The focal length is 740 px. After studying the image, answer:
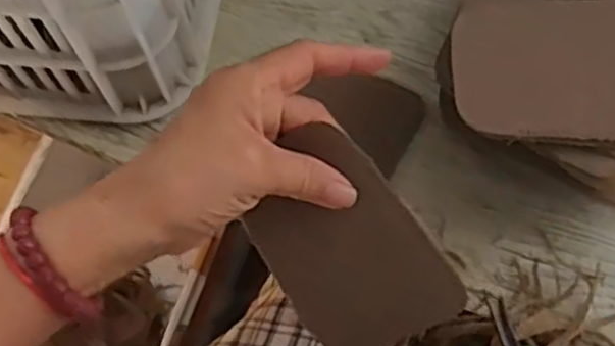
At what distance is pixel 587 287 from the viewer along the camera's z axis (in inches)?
16.76

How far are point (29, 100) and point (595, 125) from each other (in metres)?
0.360

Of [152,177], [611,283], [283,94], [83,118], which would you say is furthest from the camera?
[83,118]

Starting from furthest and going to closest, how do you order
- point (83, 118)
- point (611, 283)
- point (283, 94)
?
point (83, 118) → point (611, 283) → point (283, 94)

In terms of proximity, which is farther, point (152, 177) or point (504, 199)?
point (504, 199)

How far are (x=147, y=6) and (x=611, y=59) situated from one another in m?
0.258

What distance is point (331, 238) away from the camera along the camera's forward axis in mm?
369

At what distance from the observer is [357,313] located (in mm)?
378

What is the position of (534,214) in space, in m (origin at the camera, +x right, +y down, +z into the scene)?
(0.142, 0.026, 0.460)

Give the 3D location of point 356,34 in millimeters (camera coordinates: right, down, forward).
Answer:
(35, -98, 526)

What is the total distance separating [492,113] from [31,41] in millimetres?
263

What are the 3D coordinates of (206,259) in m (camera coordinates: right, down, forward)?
(-0.114, 0.098, 0.843)

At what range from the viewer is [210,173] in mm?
322

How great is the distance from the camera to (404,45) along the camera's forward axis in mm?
519

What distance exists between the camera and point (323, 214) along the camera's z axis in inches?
14.36

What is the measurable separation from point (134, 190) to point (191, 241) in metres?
0.035

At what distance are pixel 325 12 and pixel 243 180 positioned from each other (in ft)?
0.797

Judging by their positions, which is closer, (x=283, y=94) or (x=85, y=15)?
(x=283, y=94)

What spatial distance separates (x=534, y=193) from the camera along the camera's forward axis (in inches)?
18.36

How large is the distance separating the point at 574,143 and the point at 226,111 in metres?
0.186

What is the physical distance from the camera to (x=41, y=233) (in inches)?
12.66

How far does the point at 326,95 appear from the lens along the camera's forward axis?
0.487 m

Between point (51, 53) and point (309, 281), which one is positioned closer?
point (309, 281)
